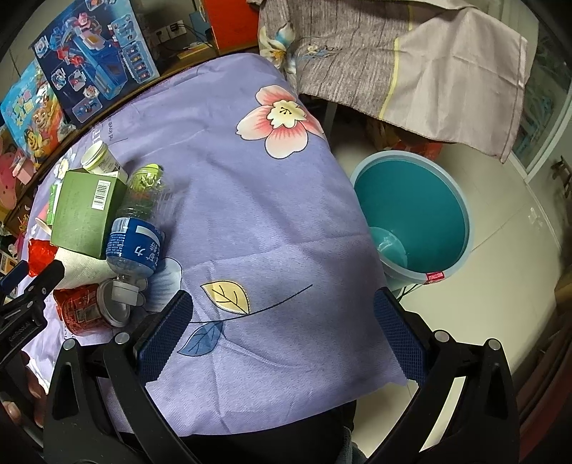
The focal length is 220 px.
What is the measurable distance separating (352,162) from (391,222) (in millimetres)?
527

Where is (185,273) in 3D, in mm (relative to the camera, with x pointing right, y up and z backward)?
(-105, -47, -218)

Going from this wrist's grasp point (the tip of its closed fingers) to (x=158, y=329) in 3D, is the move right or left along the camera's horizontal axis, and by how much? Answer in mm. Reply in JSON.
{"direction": "left", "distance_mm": 51}

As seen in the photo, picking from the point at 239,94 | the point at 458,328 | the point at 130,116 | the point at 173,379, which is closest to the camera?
the point at 173,379

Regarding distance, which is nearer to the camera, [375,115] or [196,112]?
[196,112]

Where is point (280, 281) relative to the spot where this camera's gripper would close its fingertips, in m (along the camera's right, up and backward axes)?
(-0.004, -0.012, -0.073)

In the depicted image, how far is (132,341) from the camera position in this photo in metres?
0.061

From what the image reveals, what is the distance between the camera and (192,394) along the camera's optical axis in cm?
15.4

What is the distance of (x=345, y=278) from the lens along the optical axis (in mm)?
194

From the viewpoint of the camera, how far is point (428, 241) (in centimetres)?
40.1

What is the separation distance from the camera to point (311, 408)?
15.3 cm

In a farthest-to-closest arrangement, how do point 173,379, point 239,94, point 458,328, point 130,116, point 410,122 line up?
1. point 458,328
2. point 410,122
3. point 130,116
4. point 239,94
5. point 173,379

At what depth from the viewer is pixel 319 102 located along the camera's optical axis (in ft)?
2.005

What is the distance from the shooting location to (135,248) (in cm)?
18.4

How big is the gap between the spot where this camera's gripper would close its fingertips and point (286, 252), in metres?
0.085

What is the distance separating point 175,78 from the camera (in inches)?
15.68

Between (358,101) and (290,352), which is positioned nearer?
(290,352)

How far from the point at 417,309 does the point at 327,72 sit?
2.524 feet

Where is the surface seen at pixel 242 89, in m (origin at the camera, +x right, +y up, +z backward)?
(-0.076, 0.262, -0.344)

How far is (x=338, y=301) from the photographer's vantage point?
0.611 feet

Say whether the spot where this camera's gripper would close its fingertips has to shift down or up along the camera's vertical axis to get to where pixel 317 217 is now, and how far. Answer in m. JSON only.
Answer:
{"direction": "up", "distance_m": 0.049}

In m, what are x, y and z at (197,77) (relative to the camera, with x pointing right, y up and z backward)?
(-0.201, 0.358, -0.398)

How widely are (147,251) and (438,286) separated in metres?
0.834

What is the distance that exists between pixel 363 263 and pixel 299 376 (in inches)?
4.78

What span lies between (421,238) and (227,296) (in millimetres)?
425

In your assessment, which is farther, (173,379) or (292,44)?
(292,44)

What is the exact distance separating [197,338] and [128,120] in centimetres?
53.3
